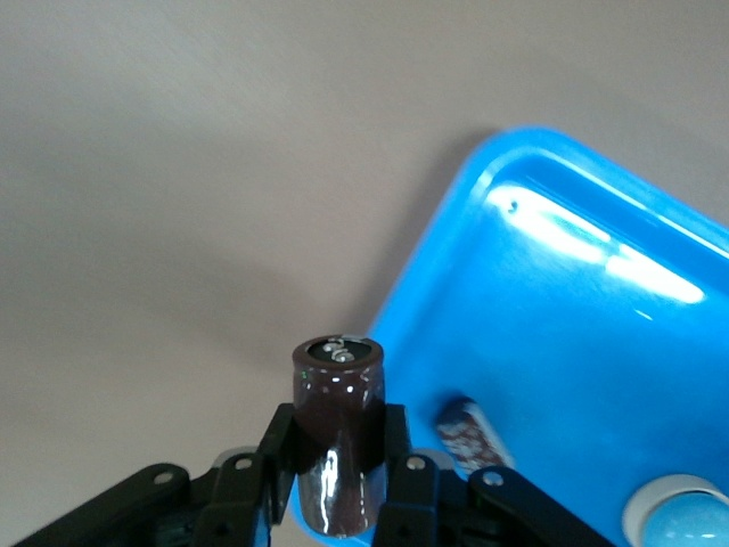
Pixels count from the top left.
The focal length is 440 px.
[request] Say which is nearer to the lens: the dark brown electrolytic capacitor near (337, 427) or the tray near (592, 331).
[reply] the dark brown electrolytic capacitor
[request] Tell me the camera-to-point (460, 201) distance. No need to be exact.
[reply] about 22 cm
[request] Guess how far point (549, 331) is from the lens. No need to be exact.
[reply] about 26 cm
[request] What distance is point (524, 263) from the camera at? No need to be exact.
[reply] about 25 cm
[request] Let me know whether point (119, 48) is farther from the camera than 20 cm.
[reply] yes
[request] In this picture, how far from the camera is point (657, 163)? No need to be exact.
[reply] about 24 cm
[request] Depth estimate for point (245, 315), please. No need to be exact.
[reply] about 27 cm
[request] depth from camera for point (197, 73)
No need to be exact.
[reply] about 24 cm
